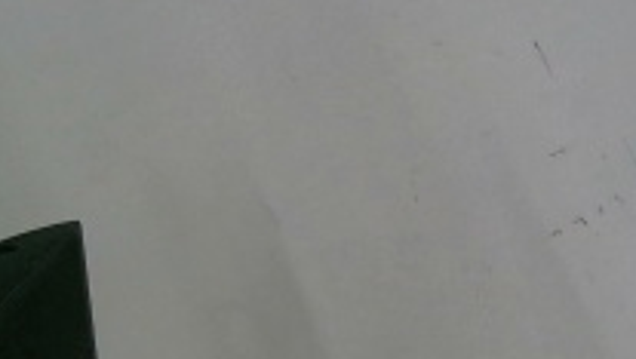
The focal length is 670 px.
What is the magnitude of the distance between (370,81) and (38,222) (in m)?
0.131

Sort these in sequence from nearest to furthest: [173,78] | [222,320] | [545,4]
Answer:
[222,320] → [173,78] → [545,4]

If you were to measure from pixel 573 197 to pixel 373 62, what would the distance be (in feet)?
0.302

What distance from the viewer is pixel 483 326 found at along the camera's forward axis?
0.236 meters

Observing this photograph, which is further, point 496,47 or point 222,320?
point 496,47

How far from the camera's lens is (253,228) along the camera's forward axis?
23.9 cm

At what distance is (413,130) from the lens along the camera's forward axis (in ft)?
0.833

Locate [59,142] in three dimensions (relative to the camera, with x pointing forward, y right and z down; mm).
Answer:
(242, -92, -13)

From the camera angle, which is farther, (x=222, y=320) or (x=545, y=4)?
(x=545, y=4)

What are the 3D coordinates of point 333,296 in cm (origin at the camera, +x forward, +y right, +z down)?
(23.5, 0.6, 4.1)

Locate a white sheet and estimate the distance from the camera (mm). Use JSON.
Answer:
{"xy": [373, 75], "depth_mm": 258}

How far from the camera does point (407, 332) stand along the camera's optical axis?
0.234m

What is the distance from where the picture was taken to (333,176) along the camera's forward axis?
24.7cm

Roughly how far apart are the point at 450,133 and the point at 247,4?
92 mm

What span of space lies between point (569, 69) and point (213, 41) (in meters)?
0.141

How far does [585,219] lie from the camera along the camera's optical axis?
0.821 feet

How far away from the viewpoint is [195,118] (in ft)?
0.813

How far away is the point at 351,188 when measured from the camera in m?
0.246
